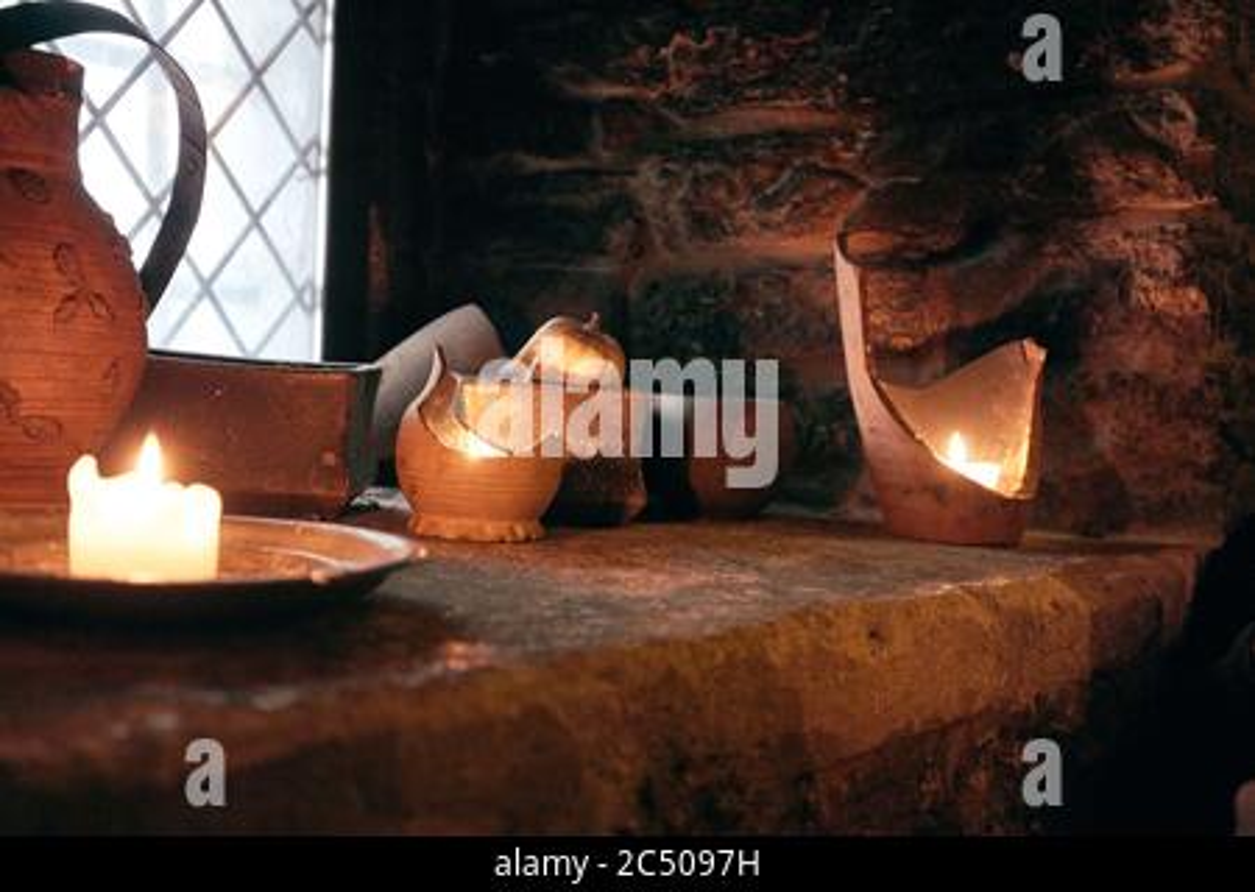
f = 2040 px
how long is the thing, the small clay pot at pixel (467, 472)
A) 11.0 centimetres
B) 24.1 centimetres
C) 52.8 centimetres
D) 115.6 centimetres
A
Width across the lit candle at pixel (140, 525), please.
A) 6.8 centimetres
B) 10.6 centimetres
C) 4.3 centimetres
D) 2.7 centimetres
A
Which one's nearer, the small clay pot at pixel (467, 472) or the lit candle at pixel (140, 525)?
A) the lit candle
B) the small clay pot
A
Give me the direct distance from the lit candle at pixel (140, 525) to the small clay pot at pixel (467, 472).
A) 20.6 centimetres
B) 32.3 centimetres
B
